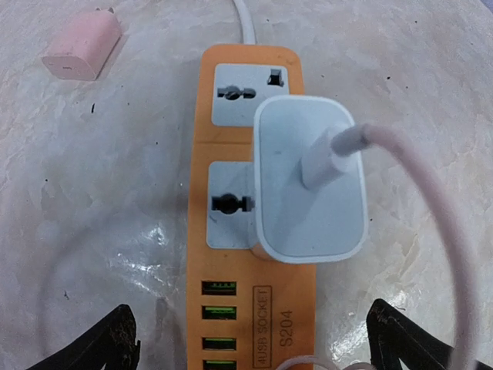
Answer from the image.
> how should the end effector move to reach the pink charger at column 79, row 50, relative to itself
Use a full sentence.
The gripper-frame move from the fingertips to the pink charger at column 79, row 50 is 100 mm left, 103 mm up and 87 mm forward.
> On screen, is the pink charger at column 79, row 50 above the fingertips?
Yes.
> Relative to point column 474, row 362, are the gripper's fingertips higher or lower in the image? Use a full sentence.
The gripper's fingertips are higher in the image.
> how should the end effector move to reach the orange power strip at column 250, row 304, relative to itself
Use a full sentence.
The gripper-frame move from the fingertips to the orange power strip at column 250, row 304 is 0 mm right, 7 mm up and 2 mm forward.
